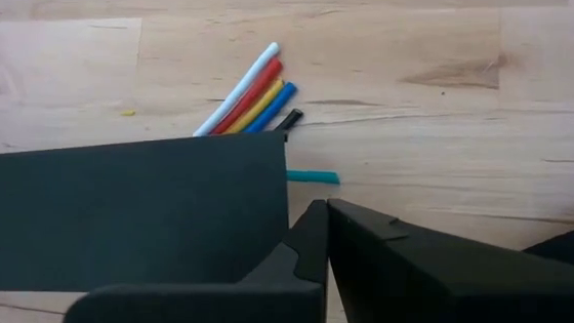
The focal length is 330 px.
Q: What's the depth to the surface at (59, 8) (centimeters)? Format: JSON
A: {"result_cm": 18.6}
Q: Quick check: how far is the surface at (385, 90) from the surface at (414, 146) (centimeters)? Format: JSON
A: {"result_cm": 2.7}
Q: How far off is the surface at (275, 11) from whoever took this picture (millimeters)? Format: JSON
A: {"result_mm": 158}
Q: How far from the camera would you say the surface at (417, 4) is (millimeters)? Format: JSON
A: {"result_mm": 144}
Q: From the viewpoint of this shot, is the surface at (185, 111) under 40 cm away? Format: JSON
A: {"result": true}
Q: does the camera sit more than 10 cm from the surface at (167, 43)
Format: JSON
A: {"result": true}
